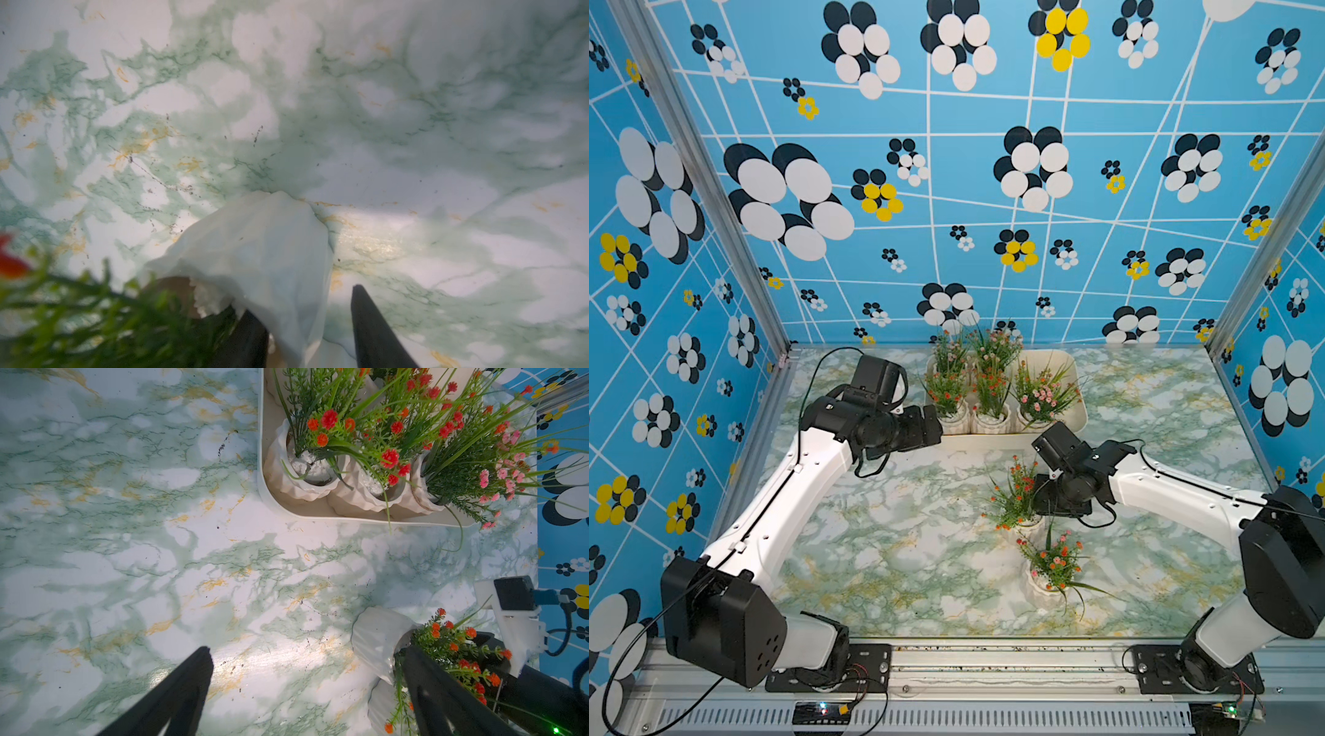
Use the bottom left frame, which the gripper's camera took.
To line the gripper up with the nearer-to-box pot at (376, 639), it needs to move 100 mm right.
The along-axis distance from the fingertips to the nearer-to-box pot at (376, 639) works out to 136 mm.
